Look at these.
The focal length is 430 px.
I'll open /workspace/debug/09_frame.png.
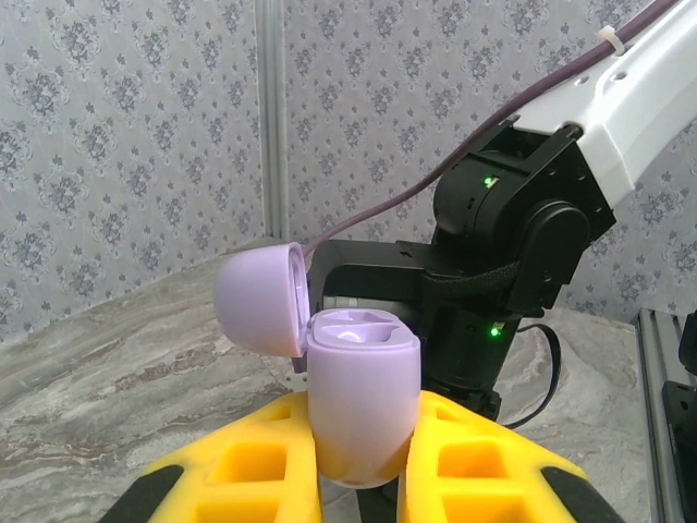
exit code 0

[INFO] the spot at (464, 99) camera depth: 718 mm
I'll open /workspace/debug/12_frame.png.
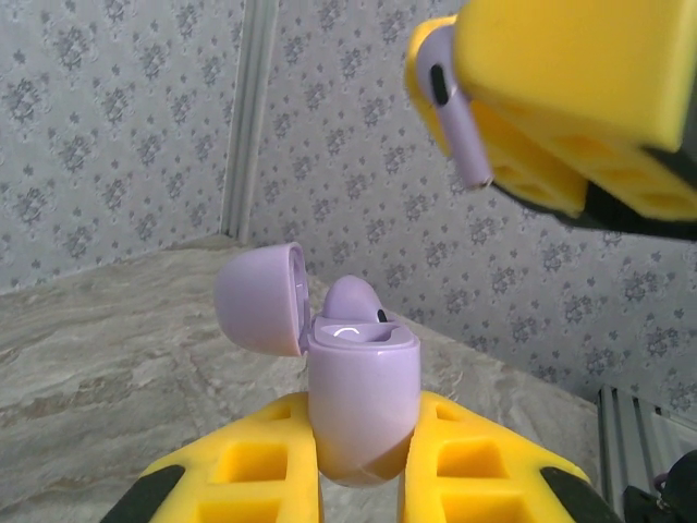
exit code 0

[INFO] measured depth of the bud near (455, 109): 76 mm
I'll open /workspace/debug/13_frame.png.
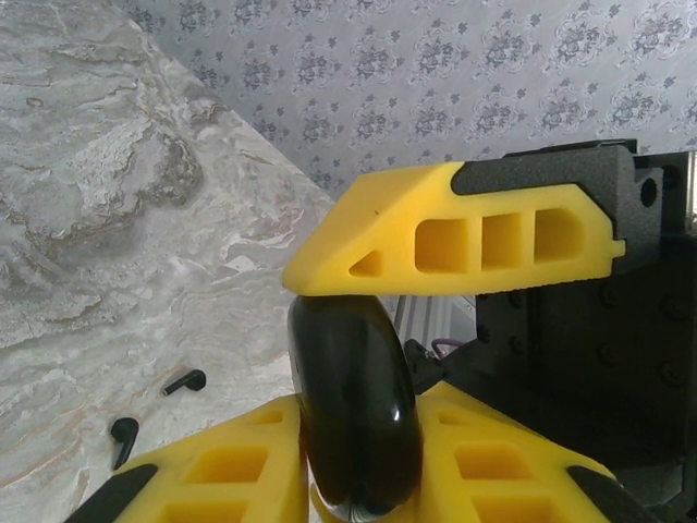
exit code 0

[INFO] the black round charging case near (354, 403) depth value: 70 mm
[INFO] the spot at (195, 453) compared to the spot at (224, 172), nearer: the spot at (195, 453)
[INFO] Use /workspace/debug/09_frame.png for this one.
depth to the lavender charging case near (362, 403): 67 mm
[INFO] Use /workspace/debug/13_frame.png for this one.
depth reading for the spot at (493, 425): 74 mm
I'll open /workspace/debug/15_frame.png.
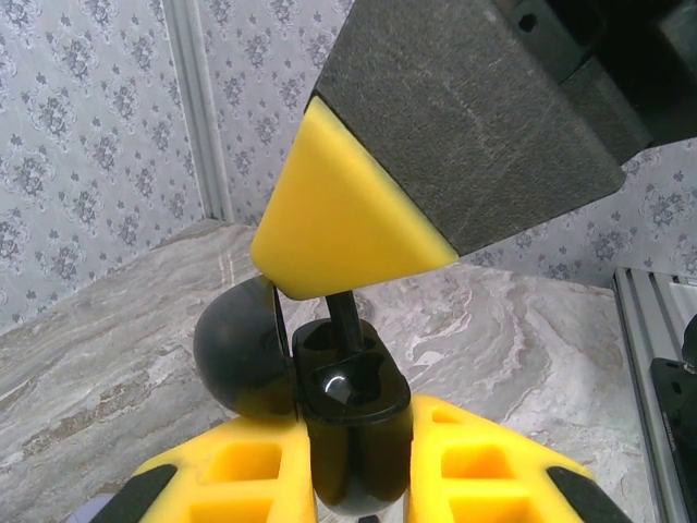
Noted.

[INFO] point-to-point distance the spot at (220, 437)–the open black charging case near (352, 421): 21 mm
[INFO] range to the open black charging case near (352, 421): 70 mm
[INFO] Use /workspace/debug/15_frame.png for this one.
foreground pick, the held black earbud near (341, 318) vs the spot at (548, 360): the held black earbud near (341, 318)
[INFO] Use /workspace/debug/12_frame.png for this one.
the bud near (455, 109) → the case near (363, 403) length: 53 mm
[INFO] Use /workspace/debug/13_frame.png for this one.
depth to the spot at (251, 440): 70 mm
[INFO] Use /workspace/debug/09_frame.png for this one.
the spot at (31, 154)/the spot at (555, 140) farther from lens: the spot at (31, 154)
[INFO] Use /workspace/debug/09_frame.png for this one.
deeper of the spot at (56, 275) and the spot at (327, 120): the spot at (327, 120)
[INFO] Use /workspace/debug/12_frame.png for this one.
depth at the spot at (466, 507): 56 mm
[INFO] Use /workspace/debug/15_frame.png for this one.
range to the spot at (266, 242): 84 mm
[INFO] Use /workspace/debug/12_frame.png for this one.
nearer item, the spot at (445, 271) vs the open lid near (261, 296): the open lid near (261, 296)
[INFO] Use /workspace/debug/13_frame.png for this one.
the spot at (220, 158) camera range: 515 mm
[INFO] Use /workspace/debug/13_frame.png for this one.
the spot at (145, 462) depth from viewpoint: 64 mm
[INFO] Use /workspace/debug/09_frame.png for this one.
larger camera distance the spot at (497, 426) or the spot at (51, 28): the spot at (51, 28)
